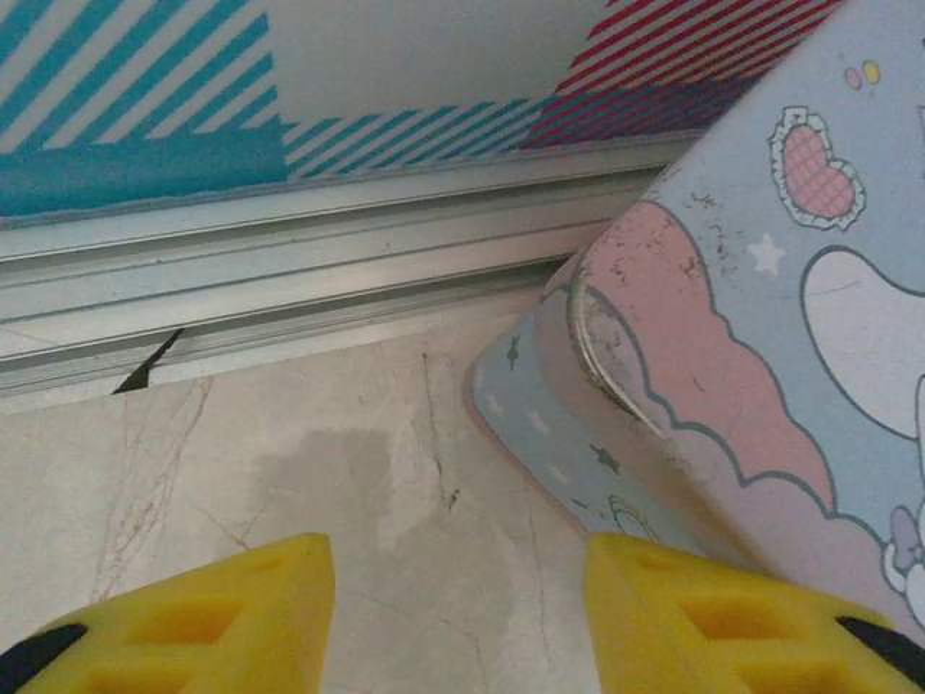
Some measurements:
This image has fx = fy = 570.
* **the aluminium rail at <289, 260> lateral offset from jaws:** Left 49mm
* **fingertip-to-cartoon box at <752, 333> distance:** 57mm
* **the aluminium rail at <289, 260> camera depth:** 168mm
